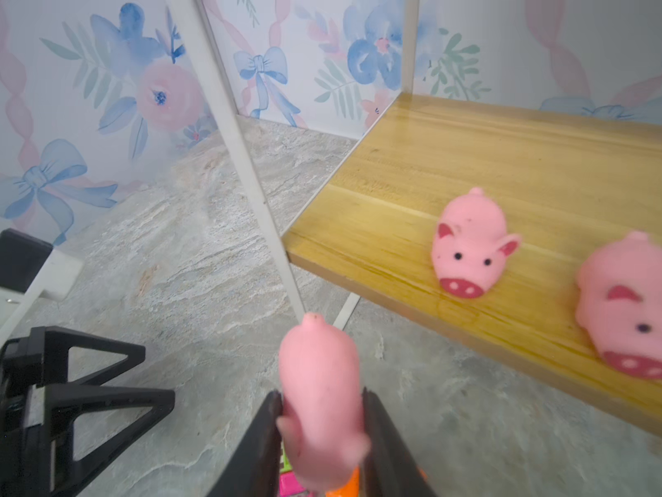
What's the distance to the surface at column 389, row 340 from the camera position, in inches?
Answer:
The camera is 11.4in from the surface at column 389, row 340.
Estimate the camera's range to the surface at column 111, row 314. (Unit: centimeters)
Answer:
Looks like 34.3cm.
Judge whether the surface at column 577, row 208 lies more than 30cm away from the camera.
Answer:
No.
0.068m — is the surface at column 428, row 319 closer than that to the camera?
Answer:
No.
